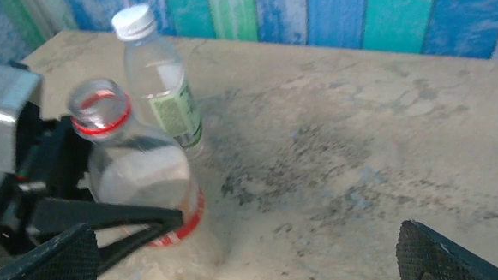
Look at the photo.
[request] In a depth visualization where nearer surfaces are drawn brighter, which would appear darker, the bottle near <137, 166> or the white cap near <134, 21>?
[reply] The white cap
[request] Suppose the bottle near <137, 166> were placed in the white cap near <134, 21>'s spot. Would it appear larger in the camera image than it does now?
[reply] No
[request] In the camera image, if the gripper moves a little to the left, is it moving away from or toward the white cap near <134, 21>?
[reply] Toward
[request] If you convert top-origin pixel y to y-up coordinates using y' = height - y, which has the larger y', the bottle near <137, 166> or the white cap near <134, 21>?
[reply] The white cap
